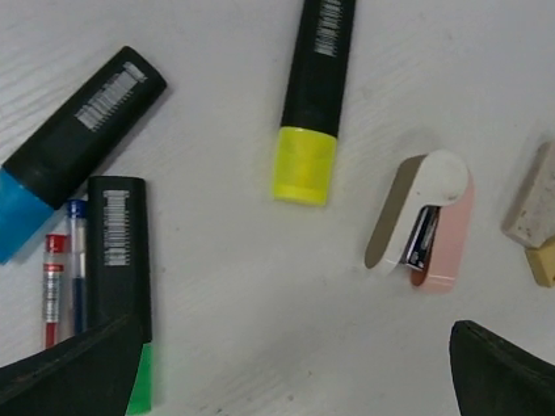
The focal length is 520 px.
Question: Of the gripper's right or left sides in the wrist camera view, which one lacks the red pen at (55, 242)?
(1) right
(2) left
Answer: (1) right

Question: Which direction, right or left, do you sweep the red pen at (55, 242) to get it closer to the gripper, as the camera sees it?
(1) left
(2) right
Answer: (2) right

